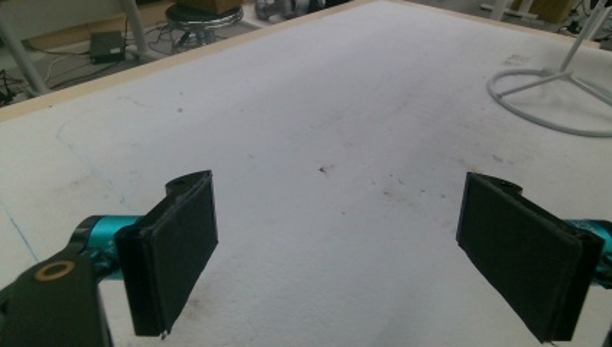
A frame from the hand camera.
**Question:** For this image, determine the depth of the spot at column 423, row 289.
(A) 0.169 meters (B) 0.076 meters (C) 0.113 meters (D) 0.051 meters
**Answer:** (A) 0.169 meters

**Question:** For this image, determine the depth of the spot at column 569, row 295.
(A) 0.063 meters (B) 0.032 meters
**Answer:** (A) 0.063 meters

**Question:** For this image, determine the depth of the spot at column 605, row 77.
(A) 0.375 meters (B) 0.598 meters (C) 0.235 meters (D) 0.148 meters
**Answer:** (A) 0.375 meters

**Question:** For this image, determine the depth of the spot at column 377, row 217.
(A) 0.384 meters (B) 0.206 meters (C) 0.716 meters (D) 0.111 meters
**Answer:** (B) 0.206 meters

